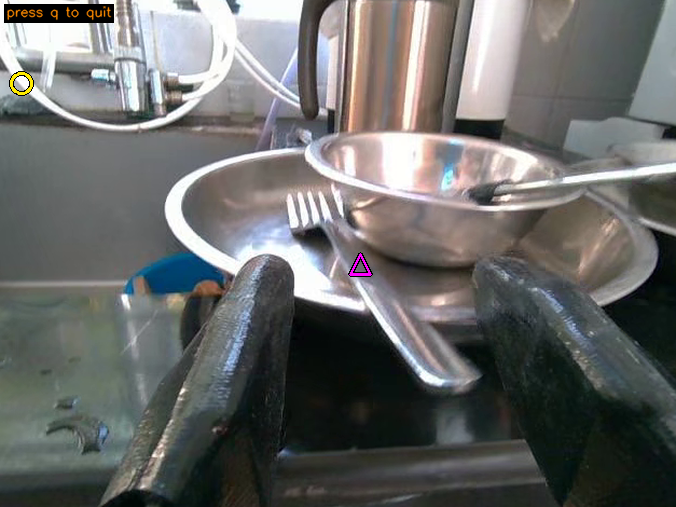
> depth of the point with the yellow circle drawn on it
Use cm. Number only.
47.8
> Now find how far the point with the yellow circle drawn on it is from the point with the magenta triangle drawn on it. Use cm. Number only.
51.8
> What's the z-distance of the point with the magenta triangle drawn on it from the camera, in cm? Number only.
15.7
